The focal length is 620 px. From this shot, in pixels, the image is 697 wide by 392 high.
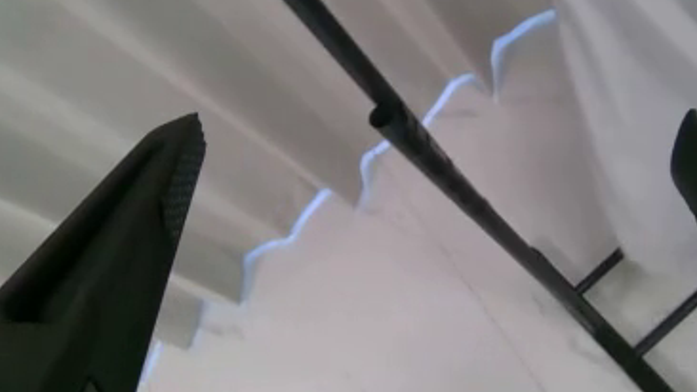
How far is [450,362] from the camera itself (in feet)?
3.96

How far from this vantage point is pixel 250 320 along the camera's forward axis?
153.5 centimetres

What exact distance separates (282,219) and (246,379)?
0.38 m

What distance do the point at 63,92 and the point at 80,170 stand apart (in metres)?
0.18

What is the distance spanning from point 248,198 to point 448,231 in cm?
46.3

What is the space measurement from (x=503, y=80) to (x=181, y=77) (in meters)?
0.73

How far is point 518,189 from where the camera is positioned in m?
1.27

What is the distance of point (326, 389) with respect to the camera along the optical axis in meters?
1.34

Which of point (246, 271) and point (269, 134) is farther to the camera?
point (246, 271)

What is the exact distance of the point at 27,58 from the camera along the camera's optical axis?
3.270 feet

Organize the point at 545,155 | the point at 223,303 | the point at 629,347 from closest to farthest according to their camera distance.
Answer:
the point at 629,347 < the point at 545,155 < the point at 223,303

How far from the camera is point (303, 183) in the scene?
1.49 metres

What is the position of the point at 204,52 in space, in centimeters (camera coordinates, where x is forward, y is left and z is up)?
(112.2, 25.8, 26.4)

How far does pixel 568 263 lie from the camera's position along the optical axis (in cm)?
115.0

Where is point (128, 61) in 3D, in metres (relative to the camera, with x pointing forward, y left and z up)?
(1.076, 0.377, 0.235)

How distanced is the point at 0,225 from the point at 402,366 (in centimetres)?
80.9

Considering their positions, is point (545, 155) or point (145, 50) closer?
point (145, 50)

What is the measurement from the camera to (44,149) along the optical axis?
1.14 metres

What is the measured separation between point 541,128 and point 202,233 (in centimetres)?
80.0

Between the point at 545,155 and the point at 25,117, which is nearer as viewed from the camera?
the point at 25,117

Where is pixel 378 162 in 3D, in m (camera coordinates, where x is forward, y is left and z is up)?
(1.525, -0.079, 0.085)

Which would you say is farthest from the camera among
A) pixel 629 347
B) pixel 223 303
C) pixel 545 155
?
pixel 223 303

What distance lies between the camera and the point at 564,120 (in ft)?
4.19
